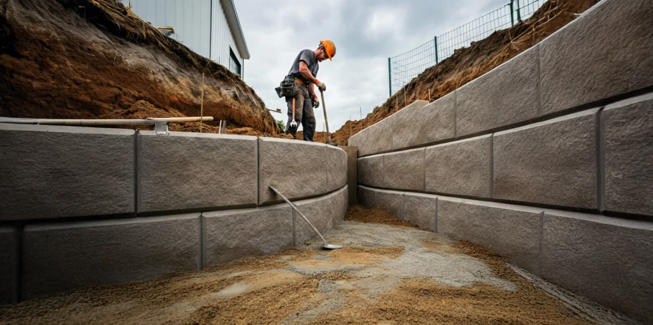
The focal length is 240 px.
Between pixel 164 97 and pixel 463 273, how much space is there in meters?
5.46

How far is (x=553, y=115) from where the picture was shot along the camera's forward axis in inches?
69.4

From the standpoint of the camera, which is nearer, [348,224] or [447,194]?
[447,194]

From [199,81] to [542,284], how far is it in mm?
6506

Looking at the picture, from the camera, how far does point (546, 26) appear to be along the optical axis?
198 inches

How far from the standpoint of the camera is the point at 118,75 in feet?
12.6

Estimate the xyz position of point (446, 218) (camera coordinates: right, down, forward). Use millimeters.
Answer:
(1505, 710, 3000)

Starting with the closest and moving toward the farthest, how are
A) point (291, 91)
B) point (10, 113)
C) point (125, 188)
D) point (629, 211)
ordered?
1. point (629, 211)
2. point (125, 188)
3. point (10, 113)
4. point (291, 91)

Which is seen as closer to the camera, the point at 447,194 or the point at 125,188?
the point at 125,188

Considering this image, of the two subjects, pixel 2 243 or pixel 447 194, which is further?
pixel 447 194

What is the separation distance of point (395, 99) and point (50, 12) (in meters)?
9.75

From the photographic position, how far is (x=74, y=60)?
131 inches

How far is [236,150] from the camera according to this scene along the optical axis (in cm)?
212

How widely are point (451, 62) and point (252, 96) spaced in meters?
6.76

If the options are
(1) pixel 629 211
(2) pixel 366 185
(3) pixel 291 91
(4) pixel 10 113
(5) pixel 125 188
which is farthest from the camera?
(2) pixel 366 185

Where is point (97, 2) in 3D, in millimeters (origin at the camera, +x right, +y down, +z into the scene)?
(-3614, -2535, 3768)

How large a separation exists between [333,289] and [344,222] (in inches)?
94.6

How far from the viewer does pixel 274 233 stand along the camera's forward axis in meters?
2.38

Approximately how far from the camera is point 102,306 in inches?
55.5

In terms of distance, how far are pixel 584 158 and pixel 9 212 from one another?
3.55 metres

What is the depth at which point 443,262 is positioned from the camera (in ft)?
6.98

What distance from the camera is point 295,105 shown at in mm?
4367

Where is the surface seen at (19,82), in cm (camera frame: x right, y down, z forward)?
(-352, -92, 273)
